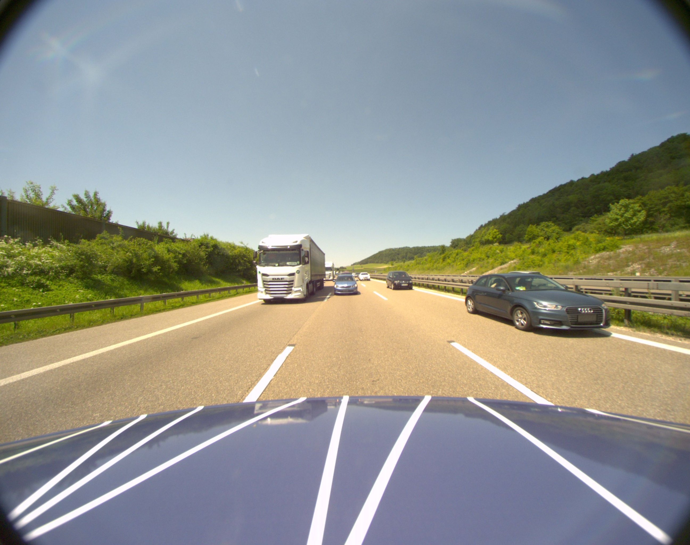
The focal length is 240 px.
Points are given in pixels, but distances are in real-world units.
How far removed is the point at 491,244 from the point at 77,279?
77241 mm

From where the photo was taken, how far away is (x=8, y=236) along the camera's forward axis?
11.9 meters

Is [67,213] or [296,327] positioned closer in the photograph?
[296,327]

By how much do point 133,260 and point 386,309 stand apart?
15.4m

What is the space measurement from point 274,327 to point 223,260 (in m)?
21.7

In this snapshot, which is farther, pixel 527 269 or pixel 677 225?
pixel 677 225

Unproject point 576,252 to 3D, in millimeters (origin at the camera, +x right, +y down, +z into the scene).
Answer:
(34443, -3332, 36271)

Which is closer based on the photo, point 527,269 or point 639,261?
point 639,261

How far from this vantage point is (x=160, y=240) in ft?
72.8

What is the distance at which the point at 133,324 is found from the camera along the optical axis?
28.9 ft

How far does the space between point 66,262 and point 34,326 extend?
624cm

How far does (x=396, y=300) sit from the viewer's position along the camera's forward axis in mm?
13999

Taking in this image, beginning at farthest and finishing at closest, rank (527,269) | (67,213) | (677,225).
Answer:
(677,225) > (527,269) > (67,213)

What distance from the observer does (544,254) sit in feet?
137

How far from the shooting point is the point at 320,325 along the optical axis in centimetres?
775

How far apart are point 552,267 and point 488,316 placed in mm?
39911

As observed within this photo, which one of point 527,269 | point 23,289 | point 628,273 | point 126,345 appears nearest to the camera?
point 126,345

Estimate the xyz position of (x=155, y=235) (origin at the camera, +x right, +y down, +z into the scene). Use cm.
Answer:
(-1698, -353, 2156)

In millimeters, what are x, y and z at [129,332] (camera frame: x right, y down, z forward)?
(-6792, 1794, 7587)

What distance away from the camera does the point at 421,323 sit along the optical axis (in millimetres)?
7693

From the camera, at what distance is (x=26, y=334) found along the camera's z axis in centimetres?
687

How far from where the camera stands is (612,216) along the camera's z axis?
34580 mm

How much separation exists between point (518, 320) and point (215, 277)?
83.9 feet
